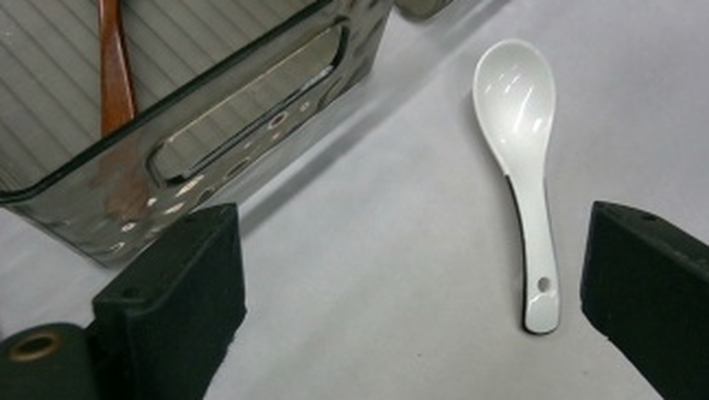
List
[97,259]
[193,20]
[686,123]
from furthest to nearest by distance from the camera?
[686,123], [193,20], [97,259]

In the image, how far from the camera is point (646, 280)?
0.08m

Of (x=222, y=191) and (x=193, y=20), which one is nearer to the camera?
(x=222, y=191)

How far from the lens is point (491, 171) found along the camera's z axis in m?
0.22

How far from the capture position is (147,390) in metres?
0.07

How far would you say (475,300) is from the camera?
0.650 ft

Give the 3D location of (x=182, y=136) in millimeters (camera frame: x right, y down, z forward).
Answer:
(-51, -19, 144)

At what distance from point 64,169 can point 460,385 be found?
0.504ft

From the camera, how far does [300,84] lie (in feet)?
0.60

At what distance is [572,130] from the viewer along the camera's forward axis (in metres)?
0.24

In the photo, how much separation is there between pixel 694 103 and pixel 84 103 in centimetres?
31.0

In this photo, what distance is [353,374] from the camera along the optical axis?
180 millimetres

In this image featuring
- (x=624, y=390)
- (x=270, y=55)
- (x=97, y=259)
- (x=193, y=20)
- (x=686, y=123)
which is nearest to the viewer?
(x=270, y=55)

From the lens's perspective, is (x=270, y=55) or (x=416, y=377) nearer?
(x=270, y=55)

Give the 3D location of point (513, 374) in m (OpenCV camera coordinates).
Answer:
(0.064, 0.071, 0.189)

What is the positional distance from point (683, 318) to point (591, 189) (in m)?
0.17

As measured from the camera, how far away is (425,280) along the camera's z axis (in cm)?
19.8

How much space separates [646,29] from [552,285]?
0.18 meters

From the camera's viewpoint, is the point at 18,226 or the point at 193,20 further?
the point at 193,20

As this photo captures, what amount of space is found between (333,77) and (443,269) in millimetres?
93

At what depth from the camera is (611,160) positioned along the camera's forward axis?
0.769ft

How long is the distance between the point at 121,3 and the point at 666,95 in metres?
0.29

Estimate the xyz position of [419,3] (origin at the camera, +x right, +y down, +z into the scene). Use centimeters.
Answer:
(3.3, -9.9, 23.5)
